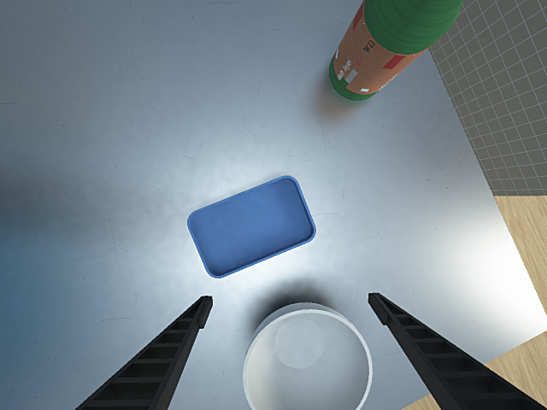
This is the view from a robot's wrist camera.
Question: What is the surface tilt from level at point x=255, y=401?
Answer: 83 degrees

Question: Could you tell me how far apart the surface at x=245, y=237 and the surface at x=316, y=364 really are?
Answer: 126mm

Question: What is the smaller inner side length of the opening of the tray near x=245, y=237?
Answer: 54mm

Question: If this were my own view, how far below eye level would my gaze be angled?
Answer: 86 degrees

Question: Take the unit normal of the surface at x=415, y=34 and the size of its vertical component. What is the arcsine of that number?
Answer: 25 degrees

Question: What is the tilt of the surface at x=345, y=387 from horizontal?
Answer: 69 degrees

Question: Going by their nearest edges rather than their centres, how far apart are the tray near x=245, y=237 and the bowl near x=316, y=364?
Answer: 38mm

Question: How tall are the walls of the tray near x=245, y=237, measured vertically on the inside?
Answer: 11mm

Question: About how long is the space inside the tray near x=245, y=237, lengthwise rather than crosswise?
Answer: 91mm

